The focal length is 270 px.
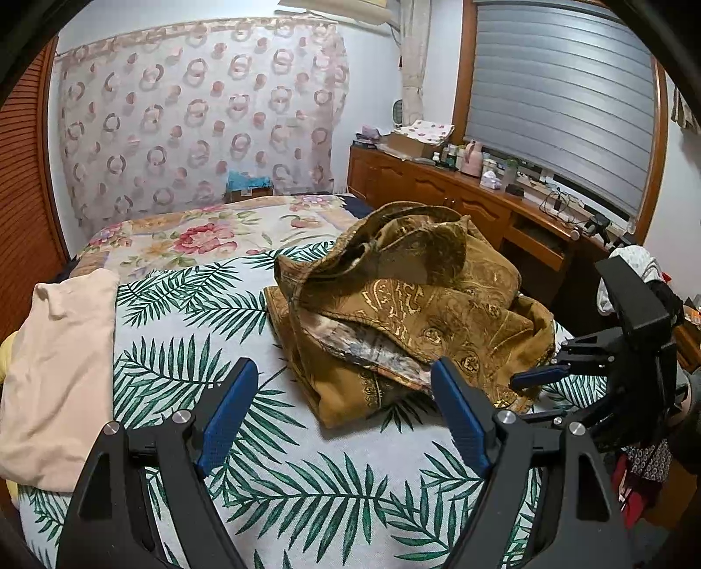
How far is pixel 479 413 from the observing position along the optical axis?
74mm

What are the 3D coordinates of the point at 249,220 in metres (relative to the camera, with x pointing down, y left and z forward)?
(-0.339, 0.426, 1.158)

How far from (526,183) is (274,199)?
1515 millimetres

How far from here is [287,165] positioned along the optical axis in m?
1.93

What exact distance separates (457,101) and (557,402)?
210.0 centimetres

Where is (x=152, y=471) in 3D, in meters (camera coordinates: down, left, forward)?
(0.128, 0.138, 0.128)

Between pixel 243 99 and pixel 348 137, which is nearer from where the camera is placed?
pixel 243 99

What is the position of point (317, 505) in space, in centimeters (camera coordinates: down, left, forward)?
(13.6, 1.6, 13.6)

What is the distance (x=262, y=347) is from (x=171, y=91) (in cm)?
200.6

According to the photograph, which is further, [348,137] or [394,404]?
[348,137]

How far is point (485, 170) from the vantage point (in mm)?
1413

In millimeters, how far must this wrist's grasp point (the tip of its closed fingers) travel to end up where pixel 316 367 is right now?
66

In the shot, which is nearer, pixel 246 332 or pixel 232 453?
pixel 232 453

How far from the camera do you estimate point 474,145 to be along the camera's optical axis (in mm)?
1404

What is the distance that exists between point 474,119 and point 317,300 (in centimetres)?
207.7

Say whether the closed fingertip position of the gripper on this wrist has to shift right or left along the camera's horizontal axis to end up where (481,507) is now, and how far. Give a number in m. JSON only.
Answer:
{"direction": "right", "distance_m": 0.032}

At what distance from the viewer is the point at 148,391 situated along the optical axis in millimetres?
180

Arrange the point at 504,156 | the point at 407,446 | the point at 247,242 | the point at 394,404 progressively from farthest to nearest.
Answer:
the point at 504,156 > the point at 247,242 > the point at 394,404 > the point at 407,446

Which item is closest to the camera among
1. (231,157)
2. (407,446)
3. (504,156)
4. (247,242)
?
(407,446)

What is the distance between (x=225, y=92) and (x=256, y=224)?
3.979 ft

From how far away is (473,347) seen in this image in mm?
223

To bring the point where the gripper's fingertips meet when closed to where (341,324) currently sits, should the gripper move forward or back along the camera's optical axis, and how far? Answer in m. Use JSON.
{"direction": "forward", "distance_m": 0.065}

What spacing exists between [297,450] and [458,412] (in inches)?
5.21

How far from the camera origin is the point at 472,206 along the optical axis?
1.30m

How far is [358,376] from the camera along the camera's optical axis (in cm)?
18.6

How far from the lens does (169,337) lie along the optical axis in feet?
0.77

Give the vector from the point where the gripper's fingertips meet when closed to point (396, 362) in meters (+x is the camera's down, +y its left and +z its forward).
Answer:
(0.014, -0.039, 0.059)
